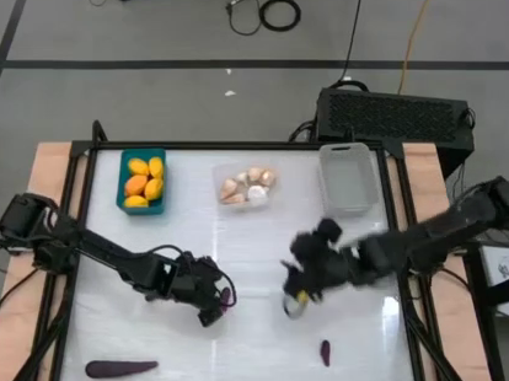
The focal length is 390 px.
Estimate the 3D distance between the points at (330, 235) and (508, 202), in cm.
32.0
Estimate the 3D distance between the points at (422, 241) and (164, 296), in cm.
48.4
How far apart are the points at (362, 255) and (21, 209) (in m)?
0.601
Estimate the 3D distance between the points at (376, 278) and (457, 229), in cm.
15.5
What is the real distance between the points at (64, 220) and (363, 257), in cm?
52.6
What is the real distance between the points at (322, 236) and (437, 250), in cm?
25.7
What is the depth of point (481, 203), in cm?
64.3
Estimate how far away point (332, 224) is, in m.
0.836
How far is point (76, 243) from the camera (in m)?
0.678
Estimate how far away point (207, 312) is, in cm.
86.4
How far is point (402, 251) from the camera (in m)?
0.670
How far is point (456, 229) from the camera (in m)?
0.650
